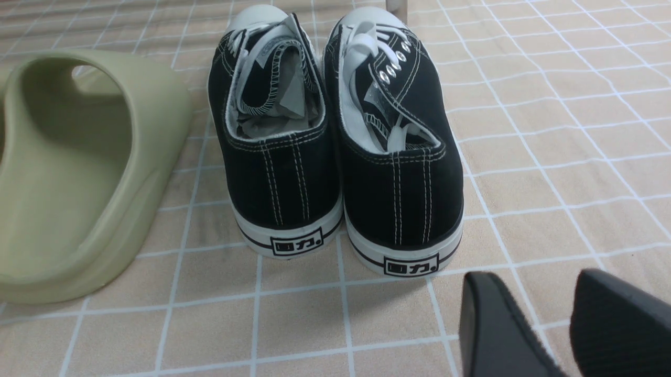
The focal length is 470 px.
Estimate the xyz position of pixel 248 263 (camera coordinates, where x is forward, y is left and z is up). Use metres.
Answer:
(0.283, 0.058, -0.040)

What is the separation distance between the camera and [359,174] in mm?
228

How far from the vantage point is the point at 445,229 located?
23.7cm

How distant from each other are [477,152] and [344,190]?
0.416 ft

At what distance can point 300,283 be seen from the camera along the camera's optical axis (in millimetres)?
270

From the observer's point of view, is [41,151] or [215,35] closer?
[41,151]

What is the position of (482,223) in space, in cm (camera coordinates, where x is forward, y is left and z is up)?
(28.8, -8.3, -1.6)

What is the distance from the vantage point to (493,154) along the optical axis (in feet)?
1.10

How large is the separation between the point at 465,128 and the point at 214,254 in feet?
0.67

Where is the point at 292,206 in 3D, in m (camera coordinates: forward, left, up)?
(0.246, 0.027, -0.005)

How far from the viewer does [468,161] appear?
332 millimetres

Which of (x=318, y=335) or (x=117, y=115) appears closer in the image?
(x=318, y=335)

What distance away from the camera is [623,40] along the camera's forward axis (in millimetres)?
432

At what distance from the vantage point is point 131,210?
27.7 centimetres

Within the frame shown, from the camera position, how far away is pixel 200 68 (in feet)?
1.54

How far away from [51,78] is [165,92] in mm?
80

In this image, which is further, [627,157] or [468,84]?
[468,84]

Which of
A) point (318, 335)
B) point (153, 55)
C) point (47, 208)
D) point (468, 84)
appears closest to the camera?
point (318, 335)

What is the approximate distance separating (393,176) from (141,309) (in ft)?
0.53

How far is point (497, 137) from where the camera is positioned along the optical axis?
348mm

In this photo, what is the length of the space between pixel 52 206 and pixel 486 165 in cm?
28.5

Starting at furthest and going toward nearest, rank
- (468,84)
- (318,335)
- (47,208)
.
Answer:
(468,84) → (47,208) → (318,335)

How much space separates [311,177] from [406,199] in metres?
0.05
